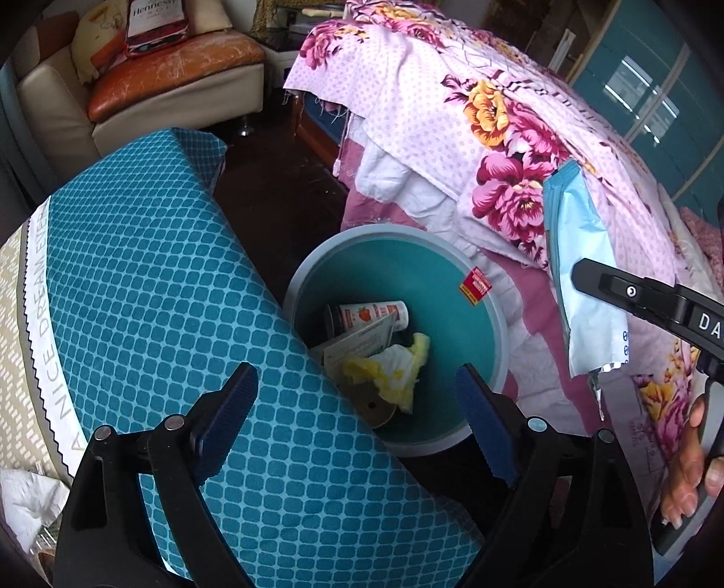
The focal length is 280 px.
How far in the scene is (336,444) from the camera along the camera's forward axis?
0.151m

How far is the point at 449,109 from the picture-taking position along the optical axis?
0.299m

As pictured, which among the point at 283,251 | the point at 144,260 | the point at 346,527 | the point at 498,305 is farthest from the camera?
the point at 283,251

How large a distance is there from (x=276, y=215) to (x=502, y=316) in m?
0.781

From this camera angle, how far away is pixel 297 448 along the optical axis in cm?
14.7

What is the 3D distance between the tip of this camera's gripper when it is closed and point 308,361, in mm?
50

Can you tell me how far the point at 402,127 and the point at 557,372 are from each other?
442 millimetres

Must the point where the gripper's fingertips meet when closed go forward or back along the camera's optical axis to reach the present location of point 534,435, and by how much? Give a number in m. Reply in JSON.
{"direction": "back", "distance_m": 0.068}

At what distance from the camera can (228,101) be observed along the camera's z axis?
2.436 ft

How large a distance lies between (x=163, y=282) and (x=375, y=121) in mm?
370

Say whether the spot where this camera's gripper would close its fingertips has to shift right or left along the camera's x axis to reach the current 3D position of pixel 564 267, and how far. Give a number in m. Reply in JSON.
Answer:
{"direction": "right", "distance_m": 0.116}

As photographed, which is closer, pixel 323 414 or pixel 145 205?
pixel 323 414

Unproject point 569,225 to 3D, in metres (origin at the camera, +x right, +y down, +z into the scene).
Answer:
(0.117, -0.037, 0.114)

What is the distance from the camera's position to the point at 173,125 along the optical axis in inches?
26.41

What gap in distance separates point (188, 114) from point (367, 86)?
714 millimetres

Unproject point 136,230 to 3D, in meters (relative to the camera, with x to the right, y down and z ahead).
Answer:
(-0.189, -0.056, 0.183)

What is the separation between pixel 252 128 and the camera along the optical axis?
0.995 metres

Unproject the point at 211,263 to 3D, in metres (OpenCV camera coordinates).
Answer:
(-0.103, -0.022, 0.183)

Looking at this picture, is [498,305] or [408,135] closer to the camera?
[498,305]

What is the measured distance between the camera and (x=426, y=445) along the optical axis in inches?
8.24

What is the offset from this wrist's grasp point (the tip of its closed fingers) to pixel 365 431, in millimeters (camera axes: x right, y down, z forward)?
(7, 51, 28)

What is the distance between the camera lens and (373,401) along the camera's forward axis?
1.025 feet

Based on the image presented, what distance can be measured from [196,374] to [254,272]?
0.277ft

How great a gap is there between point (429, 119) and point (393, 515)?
438 millimetres

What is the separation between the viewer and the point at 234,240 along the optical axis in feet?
0.663

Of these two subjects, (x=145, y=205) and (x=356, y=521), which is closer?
(x=356, y=521)

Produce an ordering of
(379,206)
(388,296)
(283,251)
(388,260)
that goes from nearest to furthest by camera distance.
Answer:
1. (388,260)
2. (388,296)
3. (379,206)
4. (283,251)
